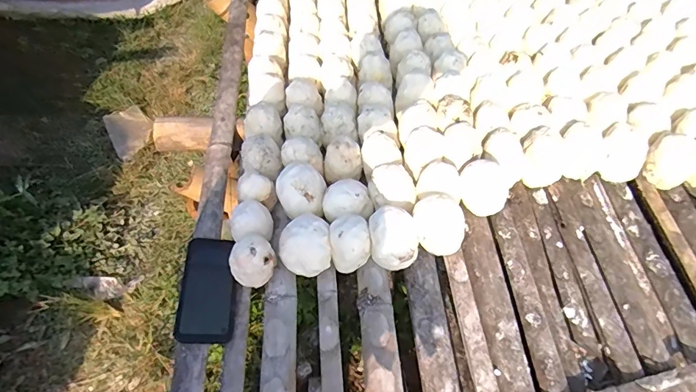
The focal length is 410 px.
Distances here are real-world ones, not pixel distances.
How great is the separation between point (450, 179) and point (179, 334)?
19.09 inches

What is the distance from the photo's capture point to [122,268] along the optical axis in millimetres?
1462

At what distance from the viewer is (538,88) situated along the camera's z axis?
83.5 centimetres

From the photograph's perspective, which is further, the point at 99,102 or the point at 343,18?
the point at 99,102

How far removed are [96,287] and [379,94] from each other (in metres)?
1.222

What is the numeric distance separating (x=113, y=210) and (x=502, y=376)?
1.475m

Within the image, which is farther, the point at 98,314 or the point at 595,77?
the point at 98,314

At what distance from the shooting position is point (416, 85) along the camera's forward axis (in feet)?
2.624

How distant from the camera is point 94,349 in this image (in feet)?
4.335

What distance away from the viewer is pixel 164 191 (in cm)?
163.2

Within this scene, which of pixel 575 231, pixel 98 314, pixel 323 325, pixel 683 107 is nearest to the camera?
pixel 323 325

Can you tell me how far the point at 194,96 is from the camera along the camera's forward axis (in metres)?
1.933

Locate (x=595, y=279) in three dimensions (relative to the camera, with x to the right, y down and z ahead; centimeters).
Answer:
(40.1, 13.5, 67.0)

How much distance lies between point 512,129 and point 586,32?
34.8 centimetres

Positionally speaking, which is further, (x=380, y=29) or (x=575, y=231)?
(x=380, y=29)

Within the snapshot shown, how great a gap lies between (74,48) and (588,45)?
6.971 feet

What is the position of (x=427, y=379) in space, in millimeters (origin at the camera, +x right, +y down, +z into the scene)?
(110, 253, 571)

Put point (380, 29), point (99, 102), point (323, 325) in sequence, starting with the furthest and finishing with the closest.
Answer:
point (99, 102) > point (380, 29) > point (323, 325)

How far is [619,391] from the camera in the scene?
1.842 ft

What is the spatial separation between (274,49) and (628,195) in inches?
30.20

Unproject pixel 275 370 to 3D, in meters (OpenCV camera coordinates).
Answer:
(-0.102, 0.244, 0.580)

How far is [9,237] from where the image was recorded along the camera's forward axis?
4.624ft

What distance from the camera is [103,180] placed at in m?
1.681
